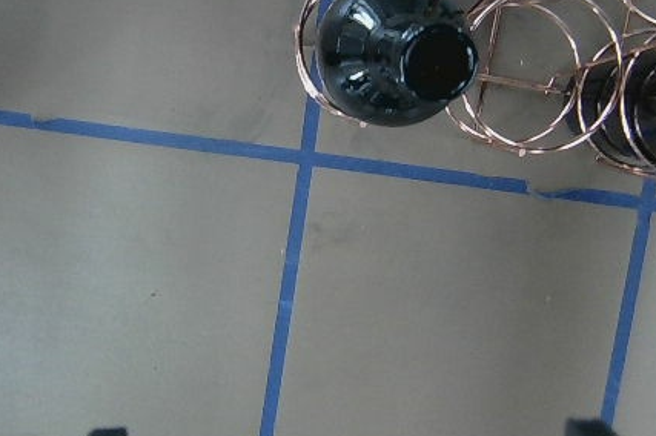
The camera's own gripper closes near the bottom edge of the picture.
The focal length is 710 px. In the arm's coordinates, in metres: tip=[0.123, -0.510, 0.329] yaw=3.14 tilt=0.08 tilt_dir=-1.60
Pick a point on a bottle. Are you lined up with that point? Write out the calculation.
Bottle: at (397, 52)
Where the gripper would land: (307, 242)
Gap right in the picture ≈ 0.026 m
Gap up in the picture ≈ 0.096 m
Picture right, in the arm's axes = (cos(yaw), sin(yaw)) = (cos(3.14), sin(3.14)) = (-1.000, 0.002)
Picture up, in the arm's axes = (-sin(yaw), cos(yaw)) = (-0.002, -1.000)
Move = gap right × picture right + gap up × picture up = 0.026 × (-1.000, 0.002) + 0.096 × (-0.002, -1.000) = (-0.026, -0.096) m
Goal = tip + move = (0.123, -0.510) + (-0.026, -0.096) = (0.097, -0.606) m
Length of the move = √((-0.026)² + (-0.096)²) = 0.099 m
Lined up (within 0.02 m)? 0.099 ≥ 0.02, so no
